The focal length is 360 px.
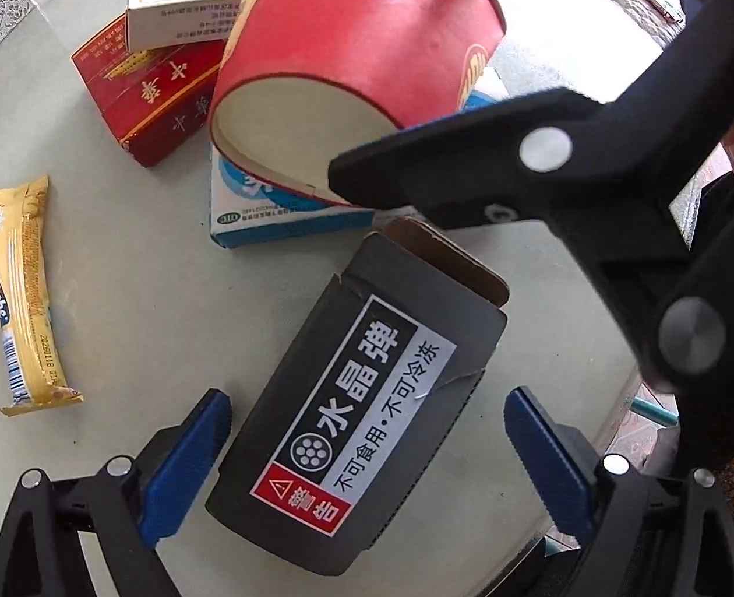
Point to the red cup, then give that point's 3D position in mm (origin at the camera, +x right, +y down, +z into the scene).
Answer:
(360, 34), at (-1, -51, 55)

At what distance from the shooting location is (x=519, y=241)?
0.132m

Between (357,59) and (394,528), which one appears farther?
(394,528)

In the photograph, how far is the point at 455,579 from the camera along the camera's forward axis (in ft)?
0.385

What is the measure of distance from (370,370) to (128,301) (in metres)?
0.097

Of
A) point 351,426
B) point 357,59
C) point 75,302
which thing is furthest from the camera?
point 75,302

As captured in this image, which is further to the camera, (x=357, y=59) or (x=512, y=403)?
(x=512, y=403)

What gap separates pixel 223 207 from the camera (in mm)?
102

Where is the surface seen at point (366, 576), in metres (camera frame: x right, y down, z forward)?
(0.000, 0.113, 0.114)

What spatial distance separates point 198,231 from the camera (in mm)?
121

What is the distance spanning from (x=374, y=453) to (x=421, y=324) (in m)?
0.038

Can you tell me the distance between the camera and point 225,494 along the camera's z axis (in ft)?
0.287

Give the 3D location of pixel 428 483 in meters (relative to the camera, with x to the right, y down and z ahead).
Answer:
(0.023, 0.069, 0.120)

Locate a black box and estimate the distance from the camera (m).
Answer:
[354,424], 0.093 m

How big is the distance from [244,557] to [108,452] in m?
0.070

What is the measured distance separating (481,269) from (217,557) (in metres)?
0.150

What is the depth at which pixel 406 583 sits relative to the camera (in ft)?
0.378

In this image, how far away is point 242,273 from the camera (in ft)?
0.398

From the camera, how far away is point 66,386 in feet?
0.341
